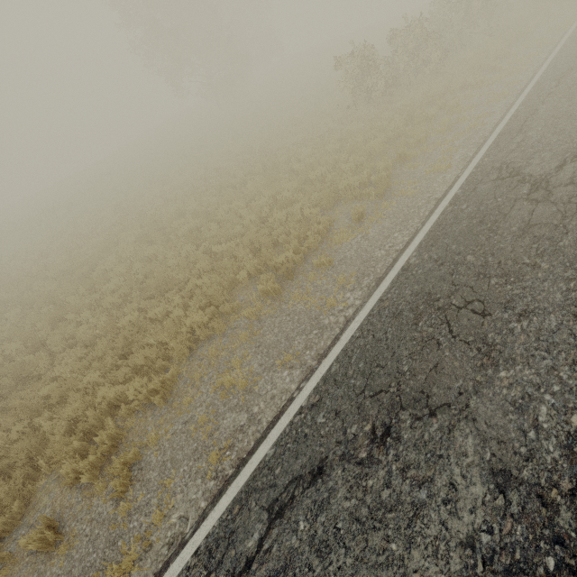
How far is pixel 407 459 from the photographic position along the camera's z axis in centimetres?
370

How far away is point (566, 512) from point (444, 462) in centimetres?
109

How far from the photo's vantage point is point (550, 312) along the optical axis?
14.3 ft

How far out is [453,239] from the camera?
6188 millimetres

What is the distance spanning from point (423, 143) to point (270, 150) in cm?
813

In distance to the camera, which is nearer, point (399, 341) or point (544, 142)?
point (399, 341)

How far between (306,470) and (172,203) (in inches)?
586

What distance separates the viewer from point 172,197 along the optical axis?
621 inches

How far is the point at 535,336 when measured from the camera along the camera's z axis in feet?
13.7

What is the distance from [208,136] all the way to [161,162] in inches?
171

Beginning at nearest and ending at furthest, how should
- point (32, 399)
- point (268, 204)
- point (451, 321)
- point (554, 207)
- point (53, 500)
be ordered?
point (451, 321) < point (53, 500) < point (554, 207) < point (32, 399) < point (268, 204)

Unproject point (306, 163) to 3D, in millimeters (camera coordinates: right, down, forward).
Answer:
(756, -5370, 12406)

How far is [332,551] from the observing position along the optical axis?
3.35m

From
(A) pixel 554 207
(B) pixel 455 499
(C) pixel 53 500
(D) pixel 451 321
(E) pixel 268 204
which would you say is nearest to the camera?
(B) pixel 455 499

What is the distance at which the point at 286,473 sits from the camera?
4.13 meters

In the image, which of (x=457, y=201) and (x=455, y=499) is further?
(x=457, y=201)

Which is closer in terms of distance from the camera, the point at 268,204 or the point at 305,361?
the point at 305,361

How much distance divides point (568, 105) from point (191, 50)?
31204mm

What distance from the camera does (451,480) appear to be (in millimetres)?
3396

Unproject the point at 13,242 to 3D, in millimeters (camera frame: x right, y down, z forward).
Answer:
(-20168, -3400, 21125)

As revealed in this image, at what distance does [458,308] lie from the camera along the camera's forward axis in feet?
16.3

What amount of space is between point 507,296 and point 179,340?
6.64 meters

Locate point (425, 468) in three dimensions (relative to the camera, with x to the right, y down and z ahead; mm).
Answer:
(1689, 2225, 3568)
